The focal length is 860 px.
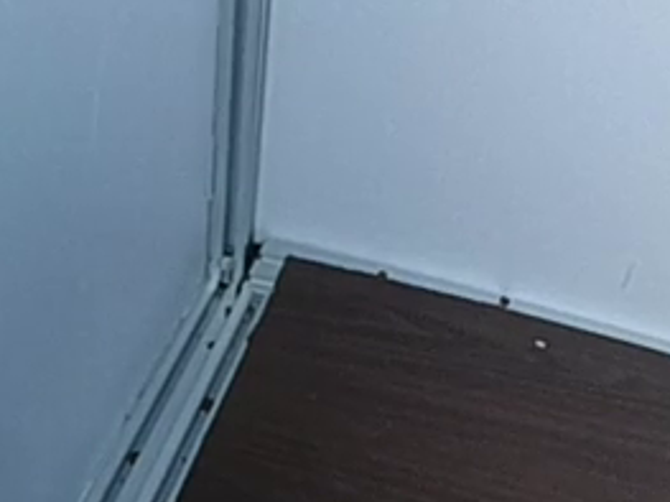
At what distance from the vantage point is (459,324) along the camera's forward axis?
630 millimetres

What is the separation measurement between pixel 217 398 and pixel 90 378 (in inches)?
4.07

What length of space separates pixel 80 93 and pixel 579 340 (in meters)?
0.418

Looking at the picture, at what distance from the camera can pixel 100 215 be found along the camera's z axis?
1.431 ft

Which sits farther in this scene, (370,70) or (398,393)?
(370,70)

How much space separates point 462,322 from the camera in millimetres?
634

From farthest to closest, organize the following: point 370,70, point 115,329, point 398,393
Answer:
1. point 370,70
2. point 398,393
3. point 115,329

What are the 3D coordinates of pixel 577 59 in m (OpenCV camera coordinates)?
(0.169, -0.135, 0.577)

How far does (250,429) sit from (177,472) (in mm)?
57

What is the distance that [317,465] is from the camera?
0.499 metres

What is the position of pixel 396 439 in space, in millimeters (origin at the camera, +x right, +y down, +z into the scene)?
(39, 116, 525)

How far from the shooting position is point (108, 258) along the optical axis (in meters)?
0.454

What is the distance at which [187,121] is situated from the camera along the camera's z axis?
54.7 cm

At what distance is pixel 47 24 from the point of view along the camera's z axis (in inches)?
13.41

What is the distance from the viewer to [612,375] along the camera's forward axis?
1.995 feet

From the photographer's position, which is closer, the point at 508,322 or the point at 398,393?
the point at 398,393

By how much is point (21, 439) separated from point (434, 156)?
37.6 cm

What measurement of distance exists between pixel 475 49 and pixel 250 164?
0.192m

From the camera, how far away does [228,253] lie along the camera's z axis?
670 millimetres

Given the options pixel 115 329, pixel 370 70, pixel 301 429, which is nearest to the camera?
pixel 115 329

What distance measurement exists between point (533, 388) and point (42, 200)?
14.34 inches

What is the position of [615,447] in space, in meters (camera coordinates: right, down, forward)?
(0.191, 0.126, 0.547)

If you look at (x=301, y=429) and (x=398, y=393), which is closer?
(x=301, y=429)
